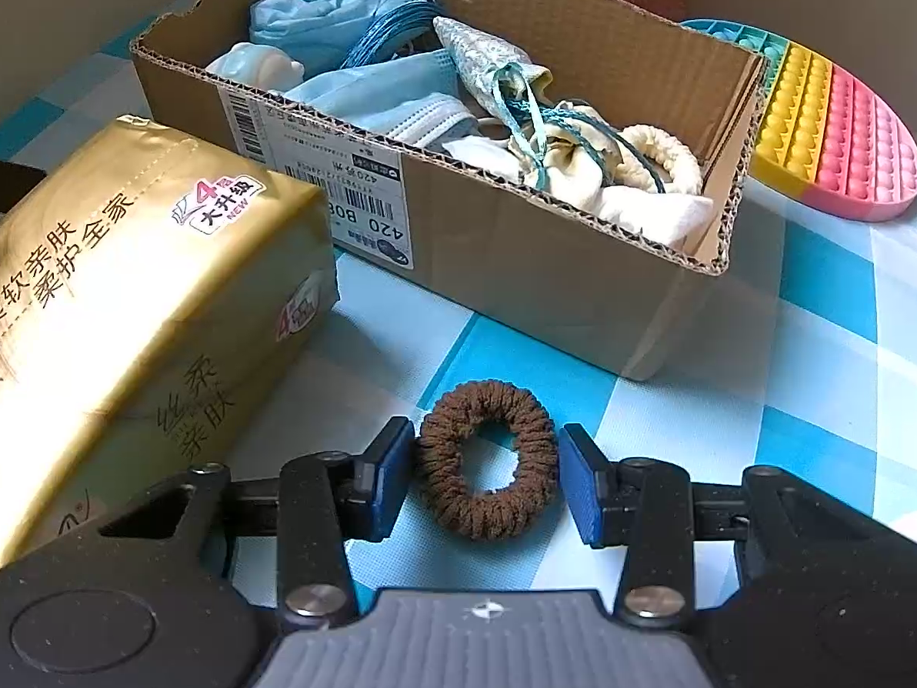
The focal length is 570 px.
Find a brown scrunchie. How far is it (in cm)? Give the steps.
Pixel: (491, 515)
Edge pixels: (480, 382), (492, 540)
Size in pixels = sqrt((492 - 480)^2 + (540 - 382)^2) = 158 px
True size ≈ 4.2 cm
Depth = focal length * true size / size in pixels = 570 * 4.2 / 158 = 15.2 cm
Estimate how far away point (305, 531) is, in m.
0.073
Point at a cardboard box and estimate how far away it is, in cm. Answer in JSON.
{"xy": [513, 255], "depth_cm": 16.7}
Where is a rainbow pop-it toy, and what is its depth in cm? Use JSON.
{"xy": [834, 147], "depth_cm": 28.7}
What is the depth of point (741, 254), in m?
0.239
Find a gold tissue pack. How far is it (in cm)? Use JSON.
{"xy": [98, 349], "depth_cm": 10.9}
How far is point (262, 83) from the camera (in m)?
0.194
